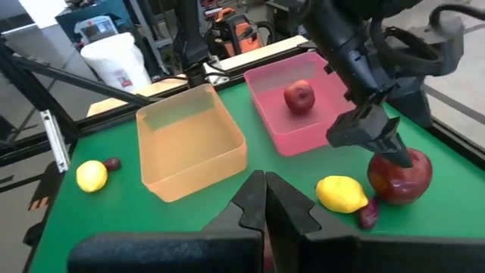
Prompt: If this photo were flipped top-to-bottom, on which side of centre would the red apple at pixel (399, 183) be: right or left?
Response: Right

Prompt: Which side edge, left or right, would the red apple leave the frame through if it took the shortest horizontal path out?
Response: Right

